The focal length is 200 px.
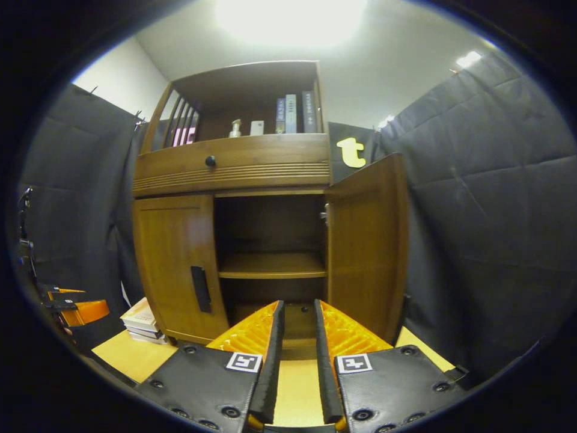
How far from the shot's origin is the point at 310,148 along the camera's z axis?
419 millimetres

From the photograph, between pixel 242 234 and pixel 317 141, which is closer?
pixel 317 141

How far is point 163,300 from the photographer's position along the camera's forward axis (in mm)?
407

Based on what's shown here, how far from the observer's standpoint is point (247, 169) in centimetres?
41.7

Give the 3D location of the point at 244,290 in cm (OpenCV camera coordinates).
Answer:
(-19.4, 35.6, 75.7)

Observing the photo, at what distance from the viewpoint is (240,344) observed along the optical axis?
0.246ft

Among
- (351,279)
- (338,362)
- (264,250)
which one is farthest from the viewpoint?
(264,250)

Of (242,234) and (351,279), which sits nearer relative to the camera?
(351,279)

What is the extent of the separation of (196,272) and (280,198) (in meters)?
0.461

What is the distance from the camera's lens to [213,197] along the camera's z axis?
1.366 ft

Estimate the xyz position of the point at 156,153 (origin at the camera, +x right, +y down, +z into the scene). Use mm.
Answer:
(-363, -195, 409)

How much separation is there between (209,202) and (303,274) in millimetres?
292

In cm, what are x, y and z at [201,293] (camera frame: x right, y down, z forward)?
(-21.8, 21.0, 40.3)

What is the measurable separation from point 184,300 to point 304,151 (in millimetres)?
525

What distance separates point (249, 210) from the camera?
75.3 cm

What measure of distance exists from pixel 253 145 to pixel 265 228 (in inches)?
16.37

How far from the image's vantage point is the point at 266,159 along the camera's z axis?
1.370 ft

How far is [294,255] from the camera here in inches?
25.91

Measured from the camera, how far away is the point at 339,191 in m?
0.355

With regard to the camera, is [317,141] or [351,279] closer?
[351,279]

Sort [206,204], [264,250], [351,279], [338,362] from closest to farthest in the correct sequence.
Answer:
1. [338,362]
2. [351,279]
3. [206,204]
4. [264,250]

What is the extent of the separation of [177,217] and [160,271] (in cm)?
17.3

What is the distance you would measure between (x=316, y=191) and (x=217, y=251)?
0.282 metres
